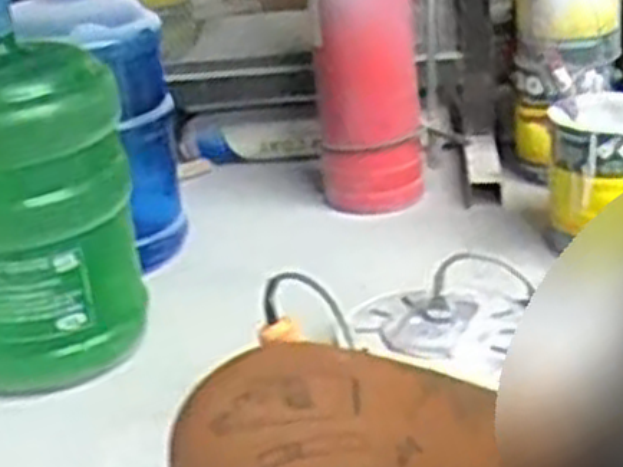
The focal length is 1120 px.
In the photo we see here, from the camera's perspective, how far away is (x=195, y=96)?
73.50 inches

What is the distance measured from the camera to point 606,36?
5.285 ft

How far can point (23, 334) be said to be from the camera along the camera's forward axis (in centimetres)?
131.1

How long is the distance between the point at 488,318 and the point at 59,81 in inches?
21.39

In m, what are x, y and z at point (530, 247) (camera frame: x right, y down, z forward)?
(0.305, 0.020, 1.553)

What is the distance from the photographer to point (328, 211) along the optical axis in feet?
5.543

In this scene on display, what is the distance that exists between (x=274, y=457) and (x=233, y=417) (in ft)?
0.110

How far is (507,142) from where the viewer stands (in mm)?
1780

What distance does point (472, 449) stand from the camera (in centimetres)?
52.1

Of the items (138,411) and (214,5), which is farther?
(214,5)

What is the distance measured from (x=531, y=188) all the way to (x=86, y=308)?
2.358ft

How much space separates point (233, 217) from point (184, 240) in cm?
10.1

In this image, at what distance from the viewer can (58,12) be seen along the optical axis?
1456 mm

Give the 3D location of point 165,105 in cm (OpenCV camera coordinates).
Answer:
(-19.8, -17.4, 153.0)

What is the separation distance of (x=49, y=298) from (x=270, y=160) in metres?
0.699

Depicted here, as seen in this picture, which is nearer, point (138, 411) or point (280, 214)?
point (138, 411)

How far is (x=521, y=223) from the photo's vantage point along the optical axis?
163.0cm

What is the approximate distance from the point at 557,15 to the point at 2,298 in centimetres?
85.6

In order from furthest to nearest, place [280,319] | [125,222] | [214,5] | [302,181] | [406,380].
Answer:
[214,5]
[302,181]
[125,222]
[280,319]
[406,380]

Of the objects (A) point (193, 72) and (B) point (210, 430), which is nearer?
(B) point (210, 430)

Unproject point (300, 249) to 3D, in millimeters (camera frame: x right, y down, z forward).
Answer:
(-15, 22, 1598)

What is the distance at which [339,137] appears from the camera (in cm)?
168.1

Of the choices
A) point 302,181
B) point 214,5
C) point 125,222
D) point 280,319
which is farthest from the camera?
point 214,5
